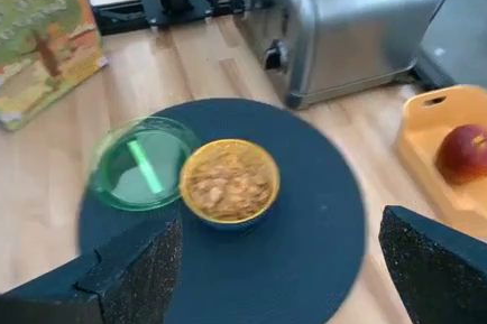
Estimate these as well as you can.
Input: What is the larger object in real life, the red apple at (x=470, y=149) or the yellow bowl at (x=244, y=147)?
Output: the yellow bowl
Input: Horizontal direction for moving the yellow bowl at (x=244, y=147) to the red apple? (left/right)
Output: right
